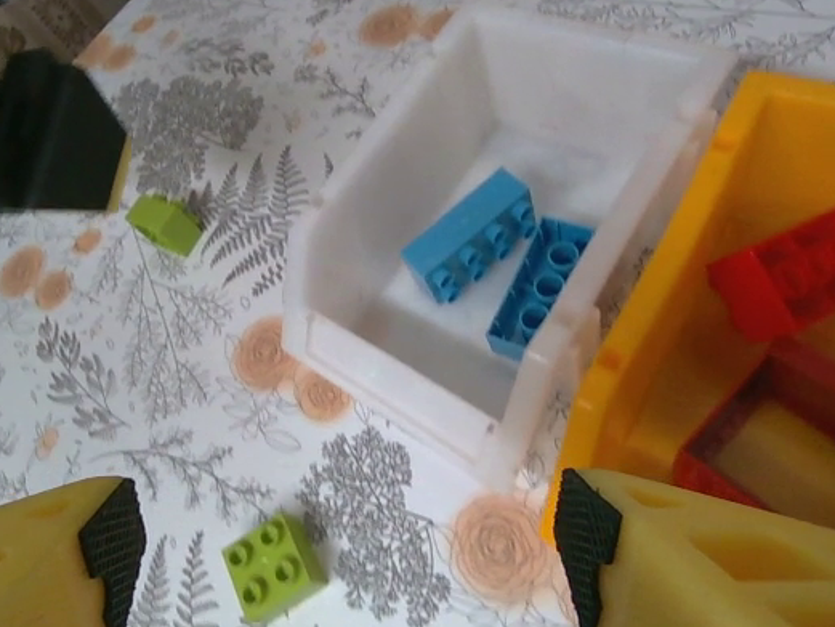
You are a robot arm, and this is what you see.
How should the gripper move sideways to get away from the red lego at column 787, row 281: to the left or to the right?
left
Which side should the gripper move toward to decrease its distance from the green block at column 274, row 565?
left
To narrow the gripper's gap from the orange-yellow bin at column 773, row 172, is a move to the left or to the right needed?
right
